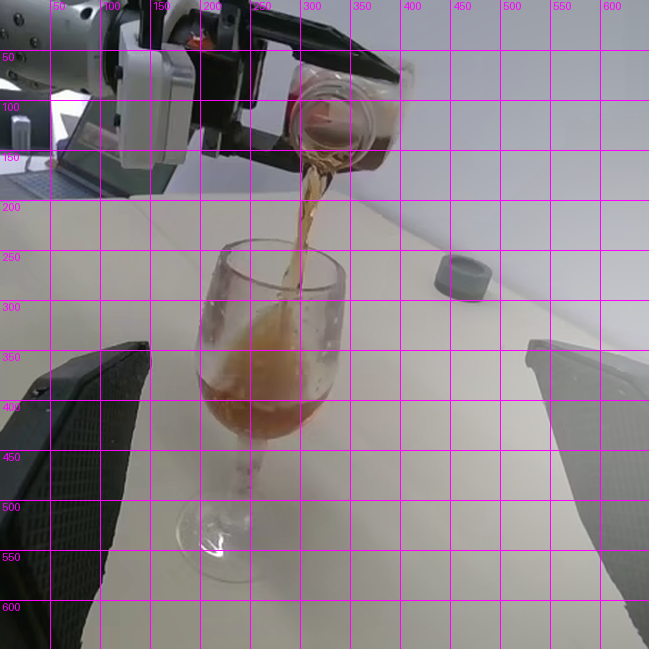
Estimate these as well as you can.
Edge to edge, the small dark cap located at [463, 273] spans 62 millimetres.
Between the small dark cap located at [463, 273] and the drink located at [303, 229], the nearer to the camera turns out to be the drink.
